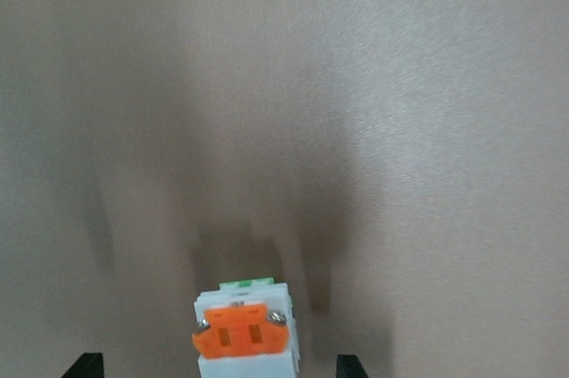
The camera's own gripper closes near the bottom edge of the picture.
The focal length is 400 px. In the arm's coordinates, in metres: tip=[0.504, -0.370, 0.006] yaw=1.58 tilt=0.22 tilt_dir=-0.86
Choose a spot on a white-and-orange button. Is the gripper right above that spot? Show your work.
White-and-orange button: at (245, 348)
Where the gripper would land: (225, 352)
Gap right in the picture ≈ 0.015 m
Gap up in the picture ≈ 0.024 m
Picture right, in the arm's axes = (cos(yaw), sin(yaw)) = (cos(1.58), sin(1.58)) = (-0.009, 1.000)
Picture up, in the arm's axes = (-sin(yaw), cos(yaw)) = (-1.000, -0.009)
Move = gap right × picture right + gap up × picture up = 0.015 × (-0.009, 1.000) + 0.024 × (-1.000, -0.009) = (-0.024, 0.015) m
Target = tip + move = (0.504, -0.370) + (-0.024, 0.015) = (0.480, -0.355) m
Distance to move = √((-0.024)² + 0.015²) = 0.028 m
Lined up (within 0.02 m)? 0.028 ≥ 0.02, so no
